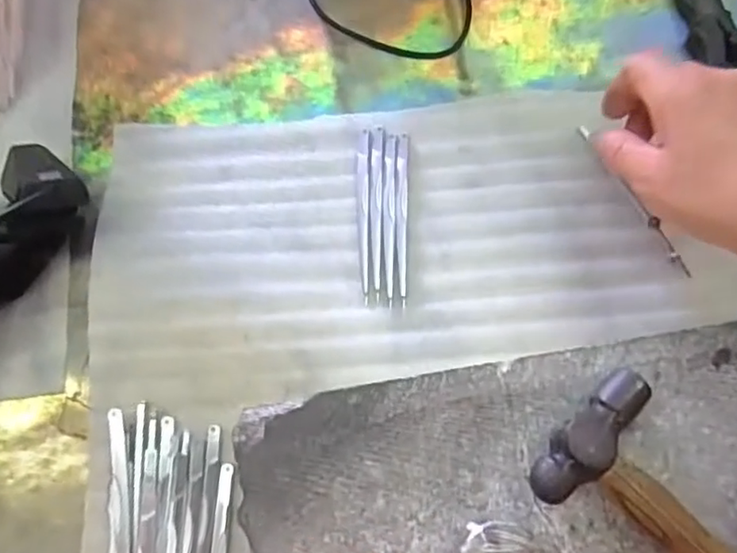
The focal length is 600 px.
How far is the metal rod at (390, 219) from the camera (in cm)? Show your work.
Edges: (391, 134), (389, 305)
True span parallel to the image plane ≈ 10.0 cm
Span in the image = √((391 − 389)² + (305 − 134)²) = 171 px
Depth = focal length × true span ÷ span in the image = 600 × 10.0 ÷ 171 = 35.1 cm
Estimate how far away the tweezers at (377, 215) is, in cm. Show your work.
Edges: (379, 128), (376, 302)
True span parallel to the image plane ≈ 10.2 cm
Span in the image = √((379 − 376)² + (302 − 128)²) = 174 px
Depth = focal length × true span ÷ span in the image = 600 × 10.2 ÷ 174 = 35.2 cm
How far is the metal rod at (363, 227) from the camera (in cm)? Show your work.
Edges: (364, 129), (364, 306)
True span parallel to the image plane ≈ 10.3 cm
Span in the image = 306 − 129 = 177 px
Depth = focal length × true span ÷ span in the image = 600 × 10.3 ÷ 177 = 34.9 cm
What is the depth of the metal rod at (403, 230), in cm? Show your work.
Edges: (403, 134), (401, 304)
True span parallel to the image plane ≈ 9.9 cm
Span in the image = √((403 − 401)² + (304 − 134)²) = 170 px
Depth = focal length × true span ÷ span in the image = 600 × 9.9 ÷ 170 = 34.9 cm
